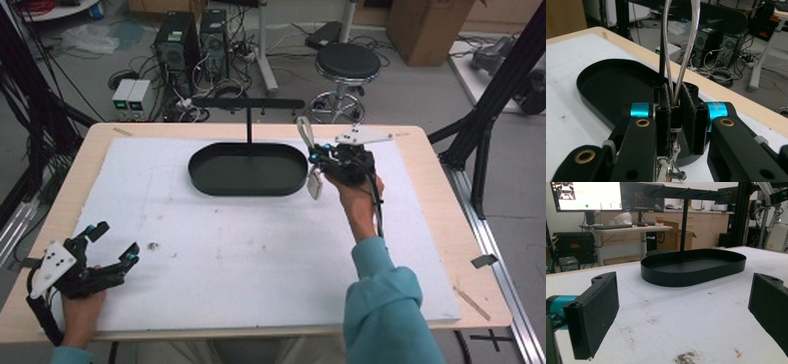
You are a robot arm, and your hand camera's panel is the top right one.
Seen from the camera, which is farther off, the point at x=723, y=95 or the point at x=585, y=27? the point at x=585, y=27
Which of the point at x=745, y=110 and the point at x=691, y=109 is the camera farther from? the point at x=745, y=110
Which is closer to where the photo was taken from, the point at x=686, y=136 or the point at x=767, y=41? the point at x=686, y=136
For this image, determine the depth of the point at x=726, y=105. 8.5 centimetres
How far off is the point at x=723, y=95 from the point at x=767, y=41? 250.5 centimetres
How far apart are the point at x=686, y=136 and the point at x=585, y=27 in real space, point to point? 188.6 centimetres
